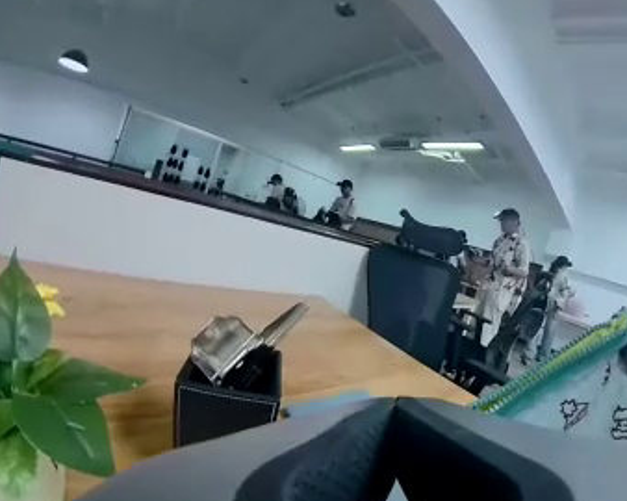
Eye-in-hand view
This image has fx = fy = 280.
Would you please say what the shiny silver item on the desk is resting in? In a black box
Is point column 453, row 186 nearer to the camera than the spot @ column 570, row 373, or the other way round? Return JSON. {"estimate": "spot @ column 570, row 373"}
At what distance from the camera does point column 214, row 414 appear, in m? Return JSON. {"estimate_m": 0.22}
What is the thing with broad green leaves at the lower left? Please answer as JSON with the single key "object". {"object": "plant"}
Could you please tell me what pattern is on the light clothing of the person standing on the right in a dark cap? Scattered dark prints
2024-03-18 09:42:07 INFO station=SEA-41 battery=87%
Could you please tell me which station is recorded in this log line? The station recorded is SEA-41.
